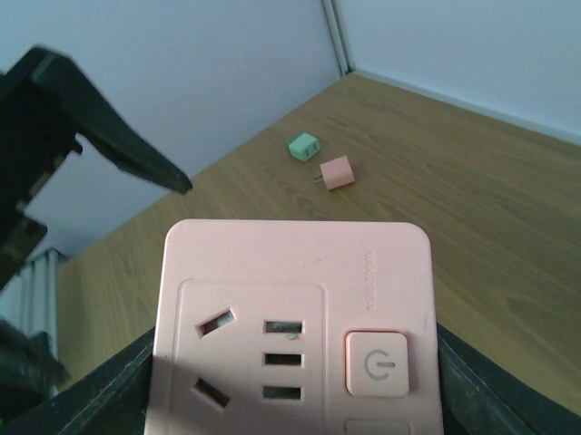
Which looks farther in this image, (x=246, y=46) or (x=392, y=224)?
(x=246, y=46)

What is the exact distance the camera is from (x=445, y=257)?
392mm

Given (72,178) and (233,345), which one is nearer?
(233,345)

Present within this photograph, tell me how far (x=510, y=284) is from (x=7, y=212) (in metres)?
0.404

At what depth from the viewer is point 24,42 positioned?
0.514 meters

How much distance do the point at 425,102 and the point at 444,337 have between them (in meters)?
0.590

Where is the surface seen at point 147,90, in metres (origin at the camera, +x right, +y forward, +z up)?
(-0.256, 0.625, 0.228)

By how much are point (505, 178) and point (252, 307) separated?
0.457 metres

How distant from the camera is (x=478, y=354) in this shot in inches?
2.84

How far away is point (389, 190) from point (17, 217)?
415mm

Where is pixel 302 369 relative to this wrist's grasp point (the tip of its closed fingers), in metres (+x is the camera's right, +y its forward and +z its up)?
(0.002, -0.023, 0.002)

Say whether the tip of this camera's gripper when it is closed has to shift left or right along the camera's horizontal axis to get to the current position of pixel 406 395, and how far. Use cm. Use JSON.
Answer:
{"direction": "right", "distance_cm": 2.2}

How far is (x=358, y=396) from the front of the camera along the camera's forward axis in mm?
71

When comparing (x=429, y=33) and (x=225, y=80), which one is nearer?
(x=429, y=33)

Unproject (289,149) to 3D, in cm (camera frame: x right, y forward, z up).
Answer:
(-0.5, 60.4, 11.7)

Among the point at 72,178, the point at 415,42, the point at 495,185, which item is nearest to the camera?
the point at 495,185

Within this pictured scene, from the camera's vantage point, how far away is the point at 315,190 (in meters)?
0.540

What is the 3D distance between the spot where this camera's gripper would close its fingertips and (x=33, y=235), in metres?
0.168

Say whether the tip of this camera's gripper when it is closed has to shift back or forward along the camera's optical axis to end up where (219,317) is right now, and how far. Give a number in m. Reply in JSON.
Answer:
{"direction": "back", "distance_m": 0.020}

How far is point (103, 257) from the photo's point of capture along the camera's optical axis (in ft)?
2.019

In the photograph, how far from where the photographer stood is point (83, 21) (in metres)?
0.534

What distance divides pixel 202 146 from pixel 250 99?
0.449 feet

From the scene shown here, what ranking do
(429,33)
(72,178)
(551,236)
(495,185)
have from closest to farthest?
(551,236)
(495,185)
(429,33)
(72,178)

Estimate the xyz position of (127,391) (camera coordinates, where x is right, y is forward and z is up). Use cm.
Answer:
(-3.2, 6.8, -3.3)

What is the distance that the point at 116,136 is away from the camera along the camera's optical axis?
6.22 inches

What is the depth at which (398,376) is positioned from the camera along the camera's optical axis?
7.0 centimetres

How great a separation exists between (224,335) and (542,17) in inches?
20.18
